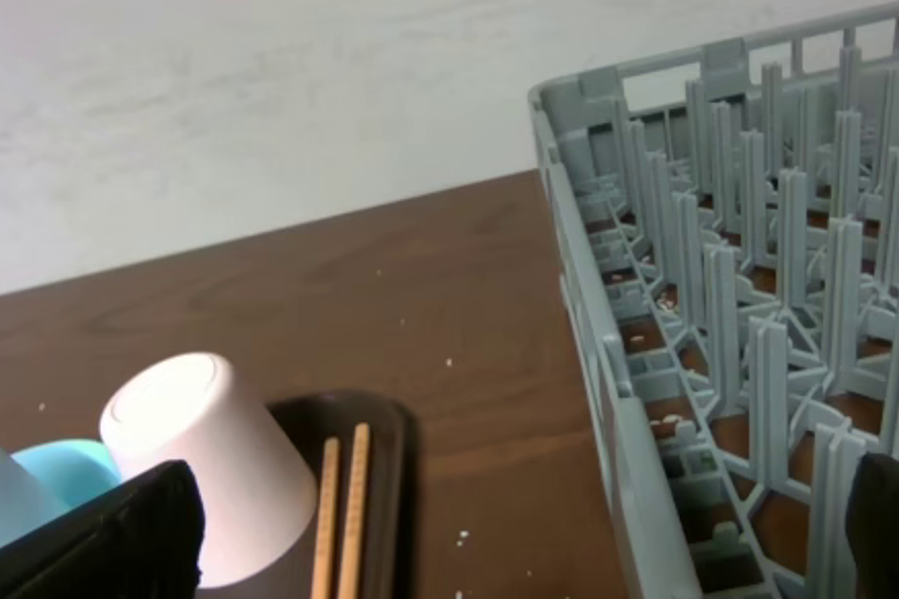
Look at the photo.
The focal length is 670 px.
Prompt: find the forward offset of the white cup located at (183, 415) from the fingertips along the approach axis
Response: 146mm

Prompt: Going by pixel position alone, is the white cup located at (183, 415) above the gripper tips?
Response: Yes

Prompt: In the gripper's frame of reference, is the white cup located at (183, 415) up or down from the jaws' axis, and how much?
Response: Down by 92mm

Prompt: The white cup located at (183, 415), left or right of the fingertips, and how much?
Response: Left by 132mm

